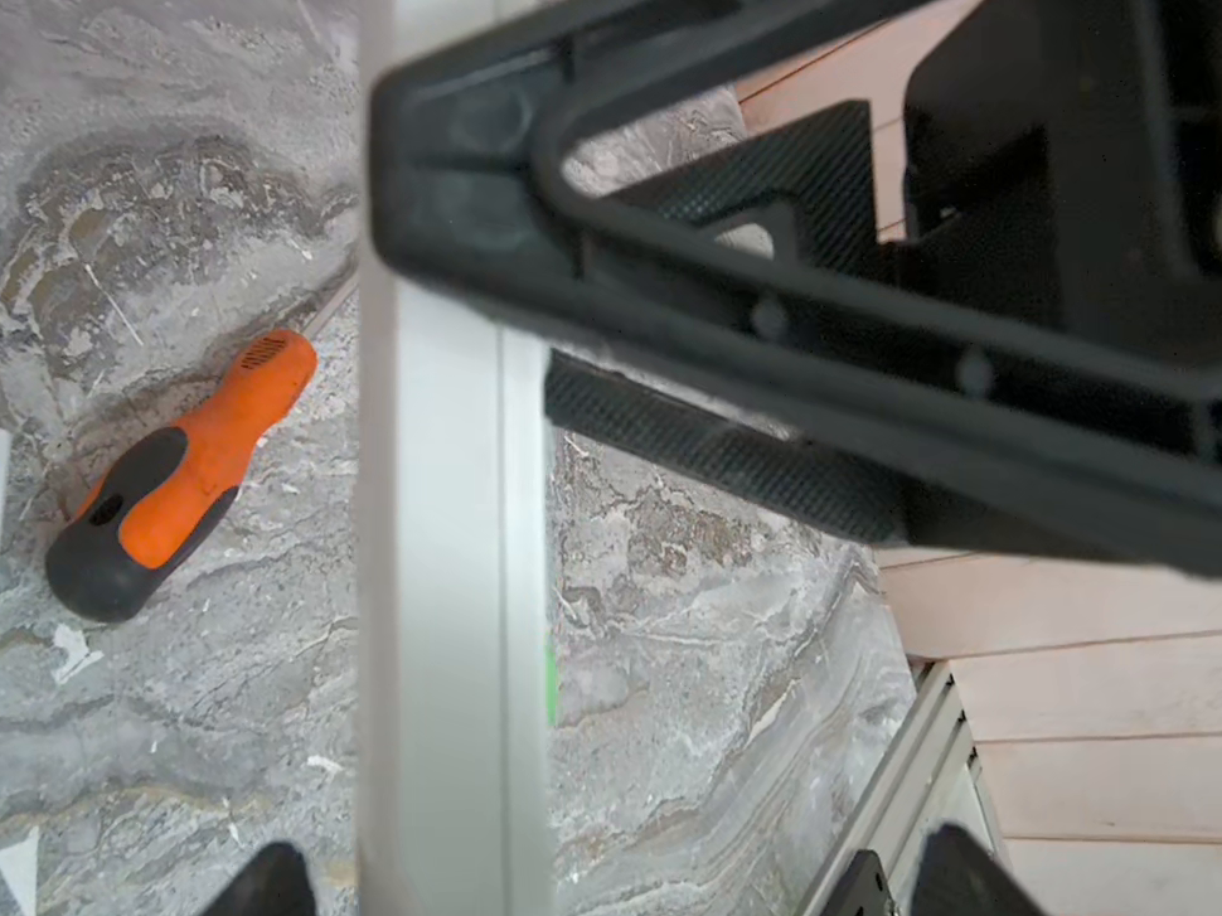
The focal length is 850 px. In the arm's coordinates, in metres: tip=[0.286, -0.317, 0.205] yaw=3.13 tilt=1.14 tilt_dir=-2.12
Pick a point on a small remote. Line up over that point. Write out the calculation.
Small remote: at (455, 534)
Going straight down, the gripper lands at: (14, 853)
Offset right in the image ≈ -0.036 m (measured parallel to the ground, though from here the point appears right of the landing spot)
Offset up in the image ≈ 0.028 m
Image right, in the arm's axes = (cos(yaw), sin(yaw)) = (cos(3.13), sin(3.13)) = (-1.000, 0.012)
Image up, in the arm's axes = (-sin(yaw), cos(yaw)) = (-0.012, -1.000)
Move = offset right × image right + offset up × image up = -0.036 × (-1.000, 0.012) + 0.028 × (-0.012, -1.000) = (0.036, -0.028) m
New position = tip + move = (0.286, -0.317) + (0.036, -0.028) = (0.322, -0.345) m
Length of the move = √(0.036² + (-0.028)²) = 0.046 m
Lined up to begin with (within 0.02 m)? 0.046 ≥ 0.02, so no
